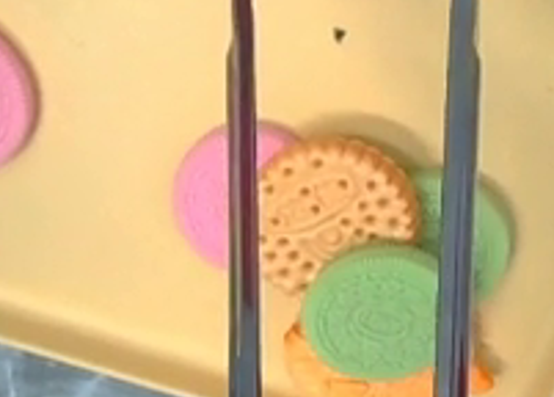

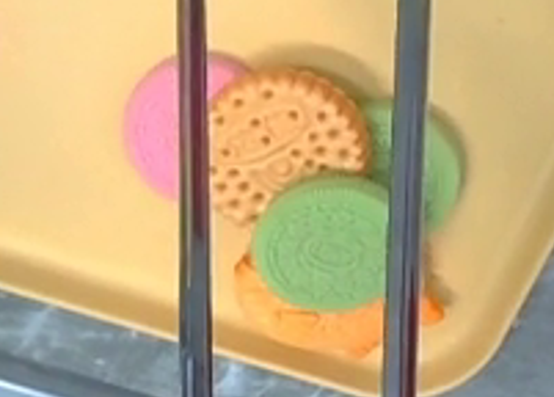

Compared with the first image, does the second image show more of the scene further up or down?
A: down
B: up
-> A: down
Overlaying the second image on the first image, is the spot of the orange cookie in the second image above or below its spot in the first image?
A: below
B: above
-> B: above
